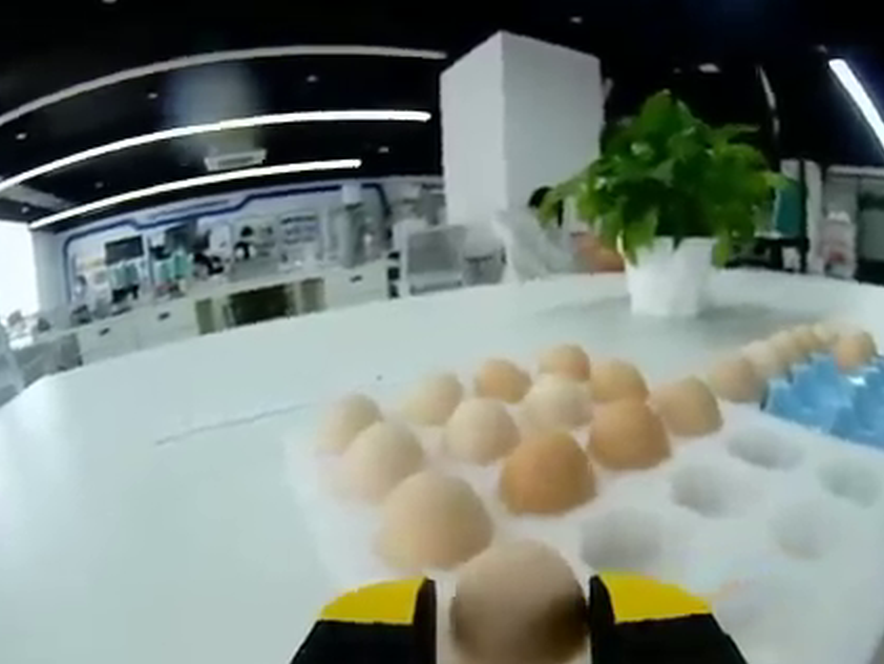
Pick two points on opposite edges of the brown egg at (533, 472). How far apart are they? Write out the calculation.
True span ≈ 3.8 cm
Edges: (500, 472), (593, 472)
Span in the image = 593 - 500 = 93 px
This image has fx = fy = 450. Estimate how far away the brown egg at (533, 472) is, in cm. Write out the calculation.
Depth = focal length · true span / span in the image = 450 · 3.8 / 93 = 18.4 cm
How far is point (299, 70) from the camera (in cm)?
302.0
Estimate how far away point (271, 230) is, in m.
5.274
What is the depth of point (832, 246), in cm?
450.3
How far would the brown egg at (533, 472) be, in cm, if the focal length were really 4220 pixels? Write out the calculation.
Depth = focal length · true span / span in the image = 4220 · 3.8 / 93 = 172.4 cm
